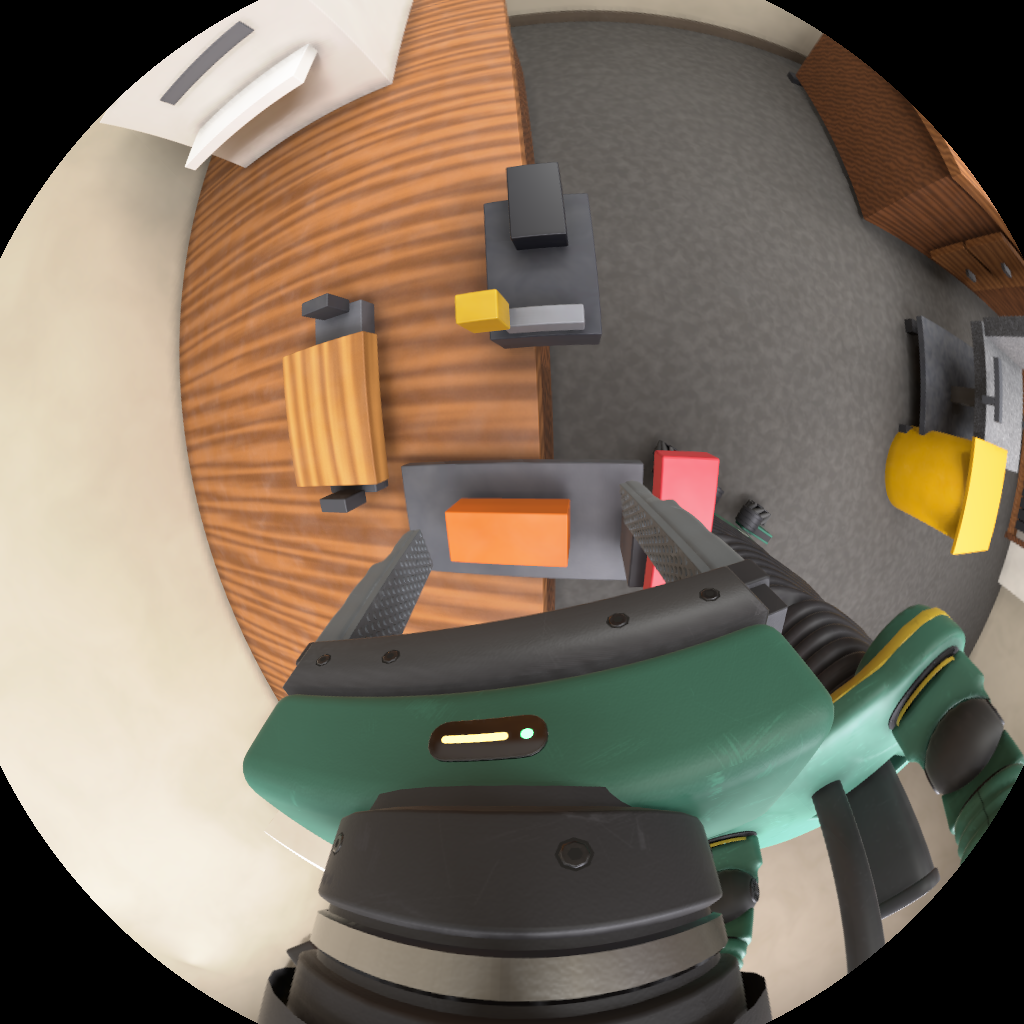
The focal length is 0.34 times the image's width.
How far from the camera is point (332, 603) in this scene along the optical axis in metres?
0.614

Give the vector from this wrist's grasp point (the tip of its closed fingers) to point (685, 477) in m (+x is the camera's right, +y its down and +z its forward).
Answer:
(0.123, -0.034, 0.047)

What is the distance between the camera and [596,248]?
1.012 meters

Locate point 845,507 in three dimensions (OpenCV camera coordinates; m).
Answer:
(1.558, -0.021, 1.072)

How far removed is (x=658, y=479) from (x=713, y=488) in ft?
0.146

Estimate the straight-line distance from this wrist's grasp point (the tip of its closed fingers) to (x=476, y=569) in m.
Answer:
0.312

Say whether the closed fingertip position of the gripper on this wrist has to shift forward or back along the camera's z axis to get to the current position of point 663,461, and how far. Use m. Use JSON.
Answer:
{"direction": "forward", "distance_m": 0.047}

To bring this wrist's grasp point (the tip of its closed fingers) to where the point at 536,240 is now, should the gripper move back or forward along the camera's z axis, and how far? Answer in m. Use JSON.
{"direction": "forward", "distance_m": 0.089}

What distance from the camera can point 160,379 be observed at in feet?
1.590

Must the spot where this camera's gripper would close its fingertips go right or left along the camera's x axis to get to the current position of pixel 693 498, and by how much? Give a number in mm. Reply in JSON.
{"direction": "right", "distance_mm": 132}

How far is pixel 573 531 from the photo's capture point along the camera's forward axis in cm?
43.6

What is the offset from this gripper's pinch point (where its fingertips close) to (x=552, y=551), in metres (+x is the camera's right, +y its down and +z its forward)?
(0.039, 0.036, 0.192)

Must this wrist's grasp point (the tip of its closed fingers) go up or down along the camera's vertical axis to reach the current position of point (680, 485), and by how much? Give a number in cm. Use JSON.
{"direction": "up", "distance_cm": 2.8}

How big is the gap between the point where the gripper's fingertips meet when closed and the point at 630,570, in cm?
18.9

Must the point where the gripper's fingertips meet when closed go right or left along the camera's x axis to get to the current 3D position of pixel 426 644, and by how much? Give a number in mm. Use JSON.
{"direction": "left", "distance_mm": 25}

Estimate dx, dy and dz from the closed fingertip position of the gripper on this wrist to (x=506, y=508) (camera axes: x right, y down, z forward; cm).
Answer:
(-1.2, -1.2, 20.4)

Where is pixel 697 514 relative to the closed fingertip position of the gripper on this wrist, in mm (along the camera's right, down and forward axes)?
(137, -6, 53)

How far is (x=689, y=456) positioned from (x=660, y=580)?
10.3 cm

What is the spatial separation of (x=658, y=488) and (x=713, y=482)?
0.144ft

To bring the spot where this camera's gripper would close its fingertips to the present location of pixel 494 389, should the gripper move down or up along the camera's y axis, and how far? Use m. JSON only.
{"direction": "up", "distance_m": 0.165}
